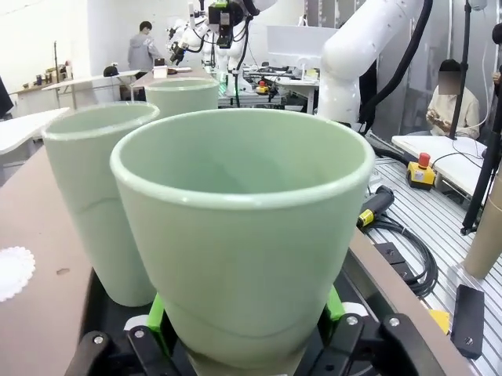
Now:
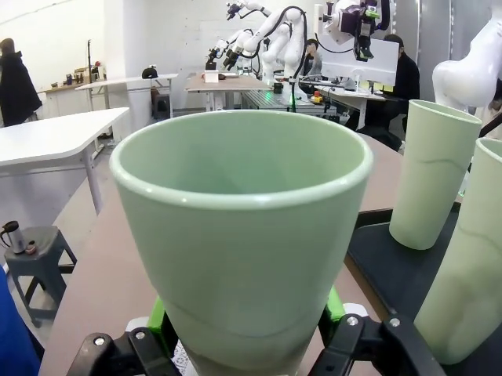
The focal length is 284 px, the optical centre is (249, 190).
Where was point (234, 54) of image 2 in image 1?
[180, 49]
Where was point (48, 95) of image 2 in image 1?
[19, 95]
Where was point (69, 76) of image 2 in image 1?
[39, 76]
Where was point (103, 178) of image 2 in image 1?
hidden
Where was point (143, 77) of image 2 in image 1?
[105, 75]
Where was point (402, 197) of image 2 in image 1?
hidden
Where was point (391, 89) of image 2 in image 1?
hidden
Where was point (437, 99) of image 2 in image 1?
[322, 77]
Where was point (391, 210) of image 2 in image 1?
hidden
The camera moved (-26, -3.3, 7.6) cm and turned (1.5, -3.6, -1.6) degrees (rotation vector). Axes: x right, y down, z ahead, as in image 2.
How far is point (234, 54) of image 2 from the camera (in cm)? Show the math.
Same point in image 1: (180, 49)
Lens distortion: too large to triangulate
Depth by eye ≈ 190.2 cm
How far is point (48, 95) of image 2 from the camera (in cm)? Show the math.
Same point in image 1: (19, 95)
Lens distortion: too large to triangulate
Depth by eye ≈ 309.6 cm
